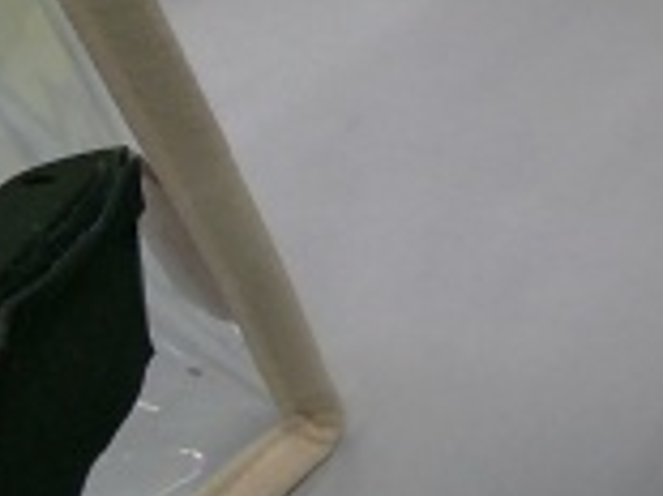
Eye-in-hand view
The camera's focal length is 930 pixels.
The distance from the camera to the spot at column 280, row 438 is seventeen centimetres.
Compared with the spot at column 87, row 271, the spot at column 412, row 160 is farther from the lens by fourteen centimetres.
As for the spot at column 613, row 168 and the spot at column 254, row 485, the farther away is the spot at column 613, row 168.
Measured from the camera, the farther of the spot at column 190, row 395 and the spot at column 344, row 215 is the spot at column 344, row 215.
Going straight from the spot at column 87, row 271 to the spot at column 254, row 485 covers nine centimetres.
Taking depth into account, the spot at column 613, row 168 and the spot at column 280, row 438 are ten centimetres apart.
